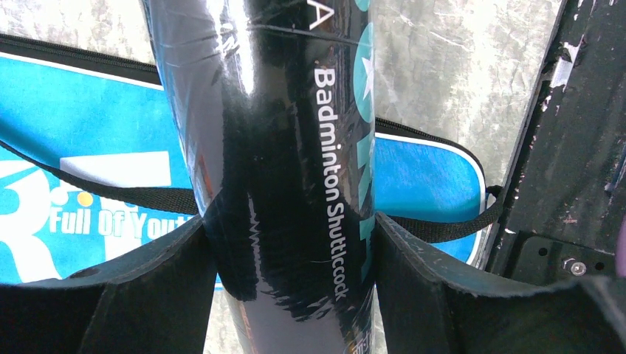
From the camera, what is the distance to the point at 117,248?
0.766ft

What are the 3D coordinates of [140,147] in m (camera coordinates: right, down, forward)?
(-0.123, -0.022, 0.228)

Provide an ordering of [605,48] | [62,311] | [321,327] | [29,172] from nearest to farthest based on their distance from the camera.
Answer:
[62,311]
[321,327]
[605,48]
[29,172]

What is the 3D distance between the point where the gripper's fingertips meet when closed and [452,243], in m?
0.124

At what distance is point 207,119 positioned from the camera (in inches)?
3.28

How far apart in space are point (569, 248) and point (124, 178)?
32.3 cm

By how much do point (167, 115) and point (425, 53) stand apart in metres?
0.186

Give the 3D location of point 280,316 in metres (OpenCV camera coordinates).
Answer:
(-0.011, 0.049, 0.112)

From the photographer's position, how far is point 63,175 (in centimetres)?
22.5

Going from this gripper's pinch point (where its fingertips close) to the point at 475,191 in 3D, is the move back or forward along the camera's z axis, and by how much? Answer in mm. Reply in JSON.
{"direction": "forward", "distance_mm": 61}

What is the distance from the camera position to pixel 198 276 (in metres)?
0.112

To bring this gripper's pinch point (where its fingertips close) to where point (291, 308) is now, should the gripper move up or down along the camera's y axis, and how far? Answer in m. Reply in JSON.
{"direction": "down", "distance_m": 0.027}

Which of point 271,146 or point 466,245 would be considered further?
point 466,245

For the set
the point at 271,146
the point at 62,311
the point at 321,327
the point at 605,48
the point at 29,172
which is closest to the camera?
the point at 62,311

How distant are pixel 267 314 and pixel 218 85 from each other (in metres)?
0.079

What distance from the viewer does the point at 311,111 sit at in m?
0.082

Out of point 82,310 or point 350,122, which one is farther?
point 350,122

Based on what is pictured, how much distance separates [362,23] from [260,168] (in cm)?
4.6

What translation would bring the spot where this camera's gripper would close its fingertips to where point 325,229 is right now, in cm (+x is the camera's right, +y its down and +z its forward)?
(1.0, -0.2, -5.1)

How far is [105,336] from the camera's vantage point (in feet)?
0.207

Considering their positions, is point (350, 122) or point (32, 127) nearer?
point (350, 122)

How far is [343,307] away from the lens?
0.118 metres

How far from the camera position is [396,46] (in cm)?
22.1

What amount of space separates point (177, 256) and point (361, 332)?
0.083 meters

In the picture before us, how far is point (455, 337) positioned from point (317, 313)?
0.191 ft

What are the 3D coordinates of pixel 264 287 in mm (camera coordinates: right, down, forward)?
(-16, 36, 106)

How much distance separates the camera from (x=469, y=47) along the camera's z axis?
0.718 ft
